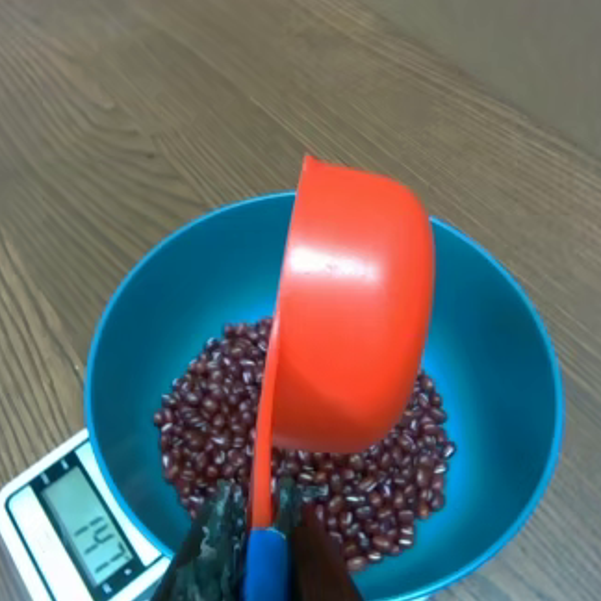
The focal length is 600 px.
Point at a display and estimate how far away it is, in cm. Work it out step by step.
Location: (80, 514)
Endpoints: (58, 480), (114, 572)
Size in pixels = √((114 - 58)² + (572 - 480)²) = 108 px
Actual size ≈ 5.0 cm
Distance = focal length · actual size / size in pixels = 600 · 5.0 / 108 = 27.8 cm
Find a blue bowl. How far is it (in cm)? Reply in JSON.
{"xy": [199, 284], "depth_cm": 27.1}
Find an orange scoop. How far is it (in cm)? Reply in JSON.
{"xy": [357, 273], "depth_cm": 11.5}
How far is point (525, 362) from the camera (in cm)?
22.7
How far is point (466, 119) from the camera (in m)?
0.46
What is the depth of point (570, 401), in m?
0.32
